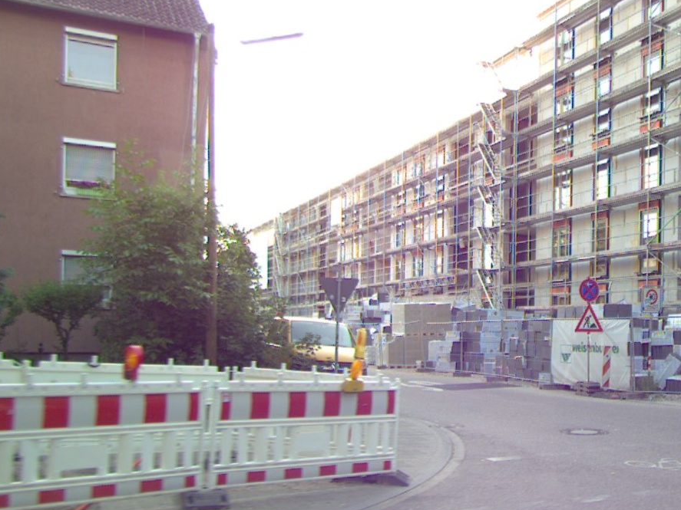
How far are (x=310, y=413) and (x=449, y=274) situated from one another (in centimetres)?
3762

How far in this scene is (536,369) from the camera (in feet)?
71.4

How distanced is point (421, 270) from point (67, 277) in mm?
29885

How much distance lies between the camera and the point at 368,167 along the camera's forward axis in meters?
56.0

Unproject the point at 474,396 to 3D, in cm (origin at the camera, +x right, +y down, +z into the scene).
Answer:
(317, 319, 1738)

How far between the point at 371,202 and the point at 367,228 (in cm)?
203

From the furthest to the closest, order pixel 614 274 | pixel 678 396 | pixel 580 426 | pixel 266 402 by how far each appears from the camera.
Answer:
pixel 614 274
pixel 678 396
pixel 580 426
pixel 266 402

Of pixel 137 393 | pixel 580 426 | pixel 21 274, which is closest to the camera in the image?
pixel 137 393

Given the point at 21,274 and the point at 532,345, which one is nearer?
the point at 21,274

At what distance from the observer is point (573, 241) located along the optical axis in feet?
106

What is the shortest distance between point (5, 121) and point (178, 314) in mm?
7926

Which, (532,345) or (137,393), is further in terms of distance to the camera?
(532,345)

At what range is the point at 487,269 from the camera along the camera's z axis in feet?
129

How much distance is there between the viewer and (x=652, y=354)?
20.5 meters

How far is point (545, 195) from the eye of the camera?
3471cm

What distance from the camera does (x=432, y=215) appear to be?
4648cm

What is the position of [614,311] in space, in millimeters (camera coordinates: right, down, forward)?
(8363, 1625, 22137)

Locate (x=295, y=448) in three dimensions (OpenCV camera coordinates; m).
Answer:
(-0.44, 1.89, 7.71)

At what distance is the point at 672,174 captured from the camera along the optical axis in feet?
87.6

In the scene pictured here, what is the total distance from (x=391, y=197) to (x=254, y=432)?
45.9 meters

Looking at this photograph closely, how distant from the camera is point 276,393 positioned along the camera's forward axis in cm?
758

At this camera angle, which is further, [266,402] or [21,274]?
[21,274]

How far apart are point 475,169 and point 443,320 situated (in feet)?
32.8
